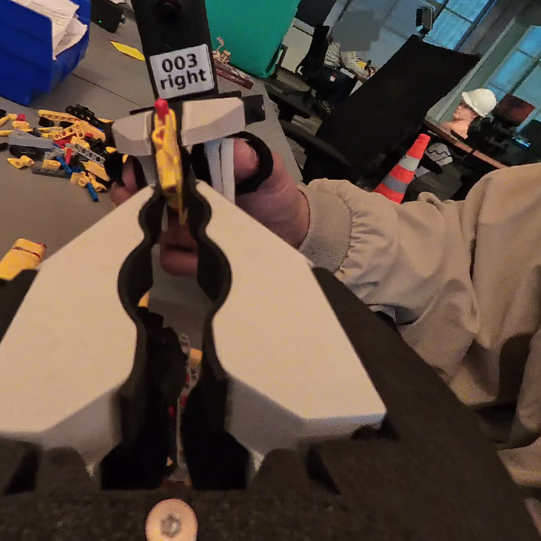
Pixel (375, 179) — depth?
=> approx. 340.3 cm
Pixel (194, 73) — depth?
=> approx. 27.6 cm
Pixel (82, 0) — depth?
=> approx. 52.4 cm
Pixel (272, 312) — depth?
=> approx. 8.7 cm
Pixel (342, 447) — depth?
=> approx. 6.8 cm
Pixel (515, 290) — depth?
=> approx. 42.8 cm
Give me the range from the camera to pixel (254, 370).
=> approx. 7.6 cm
